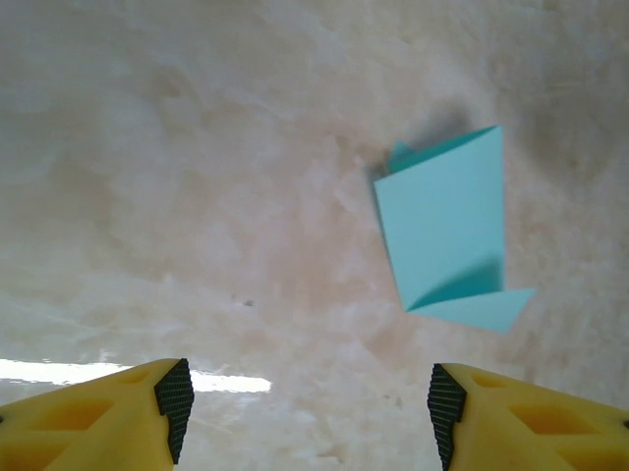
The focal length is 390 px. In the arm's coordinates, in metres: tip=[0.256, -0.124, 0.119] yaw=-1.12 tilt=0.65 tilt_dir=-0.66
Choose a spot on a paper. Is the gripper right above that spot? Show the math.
Paper: at (447, 231)
Where the gripper would land: (183, 276)
Error right in the image ≈ 0.177 m
Error up in the image ≈ 0.008 m
Image right, in the arm's axes = (cos(yaw), sin(yaw)) = (cos(-1.12), sin(-1.12)) = (0.436, -0.900)
Image up, in the arm's axes = (-sin(yaw), cos(yaw)) = (0.900, 0.436)
Move = error right · image right + error up · image up = 0.177 · (0.436, -0.900) + 0.008 · (0.900, 0.436) = (0.084, -0.156) m
Target = tip + move = (0.256, -0.124) + (0.084, -0.156) = (0.340, -0.280) m
Distance to move = √(0.084² + (-0.156)²) = 0.177 m
Lined up (within 0.02 m)? 0.177 ≥ 0.02, so no
